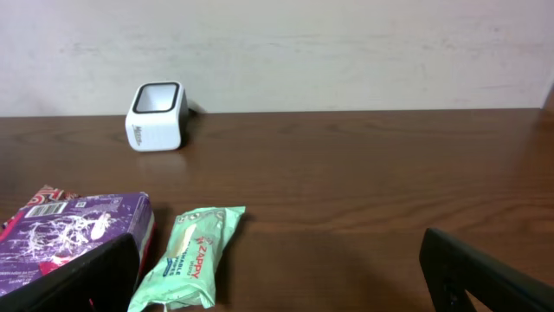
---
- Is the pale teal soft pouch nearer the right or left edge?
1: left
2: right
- 1
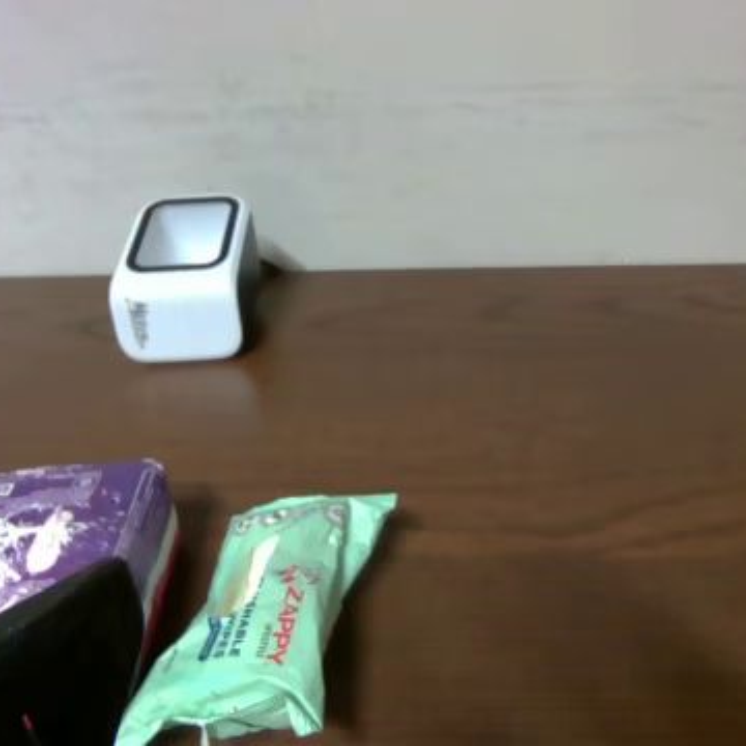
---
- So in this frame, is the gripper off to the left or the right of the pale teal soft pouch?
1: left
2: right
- 2
